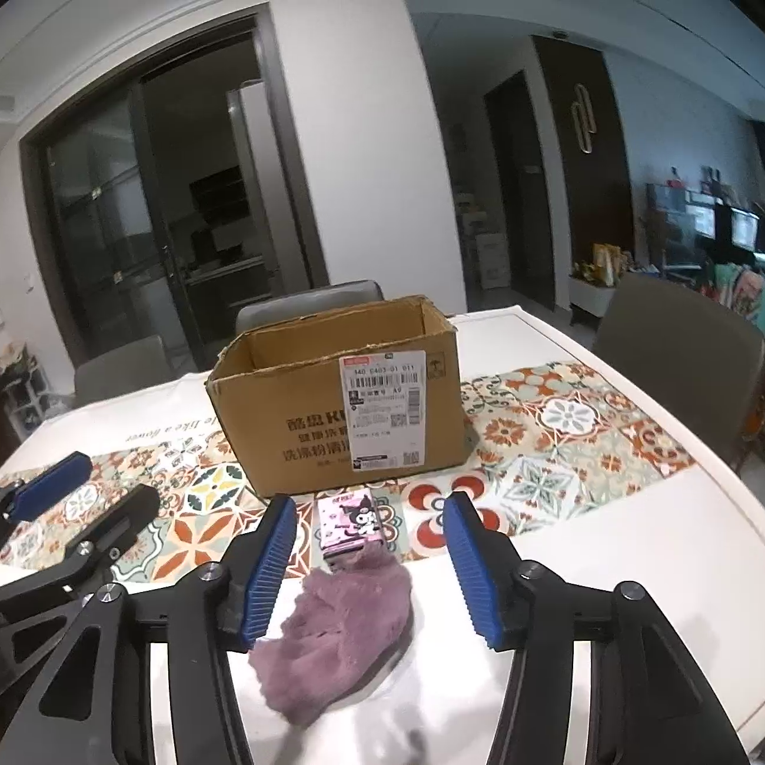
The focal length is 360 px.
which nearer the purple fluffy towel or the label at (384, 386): the purple fluffy towel
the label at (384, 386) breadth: 7.2 centimeters
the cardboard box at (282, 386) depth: 30.9 centimeters
